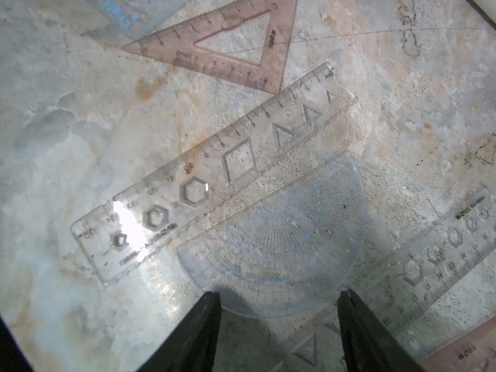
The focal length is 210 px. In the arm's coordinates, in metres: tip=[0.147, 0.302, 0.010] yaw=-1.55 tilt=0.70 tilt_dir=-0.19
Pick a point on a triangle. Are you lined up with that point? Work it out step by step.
Triangle: pixel (170, 45)
Where the gripper would land if lowered straight down: (274, 296)
Error right in the image ≈ -0.060 m
Error up in the image ≈ 0.126 m
Image right, in the arm's axes = (cos(yaw), sin(yaw)) = (cos(-1.55), sin(-1.55)) = (0.021, -1.000)
Image up, in the arm's axes = (-sin(yaw), cos(yaw)) = (1.000, 0.021)
Move = error right × image right + error up × image up = -0.060 × (0.021, -1.000) + 0.126 × (1.000, 0.021) = (0.125, 0.063) m
New position = tip + move = (0.147, 0.302) + (0.125, 0.063) = (0.272, 0.365) m
Length of the move = √(0.125² + 0.063²) = 0.140 m
Lined up (within 0.02 m)? 0.140 ≥ 0.02, so no
